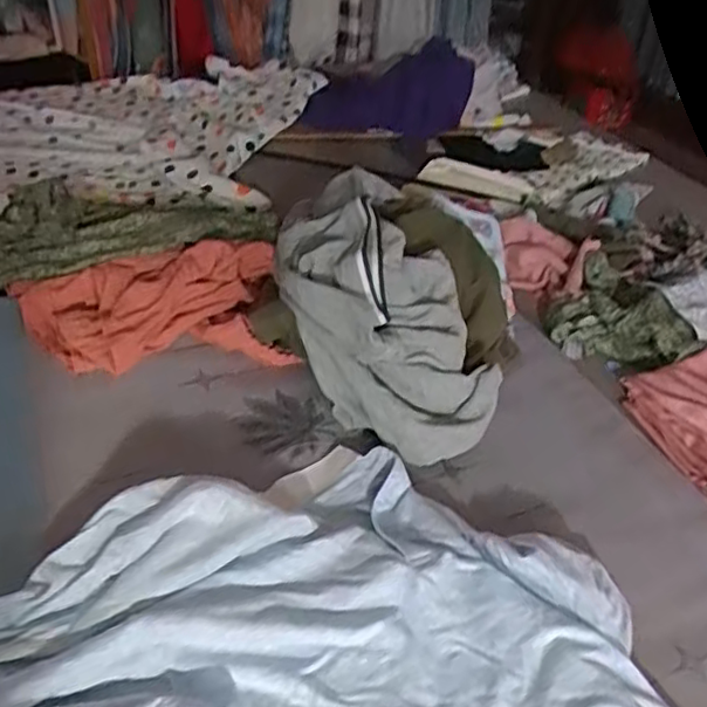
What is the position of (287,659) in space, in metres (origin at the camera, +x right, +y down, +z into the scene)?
(-0.047, 0.216, 0.516)

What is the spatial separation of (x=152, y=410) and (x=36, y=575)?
0.241 m

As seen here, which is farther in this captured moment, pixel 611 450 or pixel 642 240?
pixel 642 240

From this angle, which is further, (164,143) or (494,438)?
(164,143)

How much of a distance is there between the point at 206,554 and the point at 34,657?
0.131m

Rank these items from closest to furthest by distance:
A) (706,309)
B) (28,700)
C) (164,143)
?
(28,700) → (706,309) → (164,143)

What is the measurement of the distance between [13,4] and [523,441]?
1901mm

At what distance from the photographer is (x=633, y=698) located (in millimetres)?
494

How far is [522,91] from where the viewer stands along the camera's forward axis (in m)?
1.538

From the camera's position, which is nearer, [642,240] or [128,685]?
[128,685]

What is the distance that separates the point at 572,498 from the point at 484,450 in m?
0.092

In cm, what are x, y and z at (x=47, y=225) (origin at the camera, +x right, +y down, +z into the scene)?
(-37.3, -15.6, 89.1)

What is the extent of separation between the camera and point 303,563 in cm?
57.1

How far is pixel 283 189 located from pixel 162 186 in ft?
0.601

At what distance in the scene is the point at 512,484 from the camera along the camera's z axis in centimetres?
67.0

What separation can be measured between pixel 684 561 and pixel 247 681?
0.369 meters

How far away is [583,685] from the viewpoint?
49.6 cm

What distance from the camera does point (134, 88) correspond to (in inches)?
53.77

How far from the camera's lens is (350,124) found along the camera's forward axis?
1267mm

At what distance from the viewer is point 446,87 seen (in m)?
1.293

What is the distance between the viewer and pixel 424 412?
67.3 centimetres

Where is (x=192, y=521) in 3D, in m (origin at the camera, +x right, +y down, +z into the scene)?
(-0.124, 0.129, 0.561)

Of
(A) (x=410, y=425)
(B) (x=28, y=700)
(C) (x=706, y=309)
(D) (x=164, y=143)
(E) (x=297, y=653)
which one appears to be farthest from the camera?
(D) (x=164, y=143)
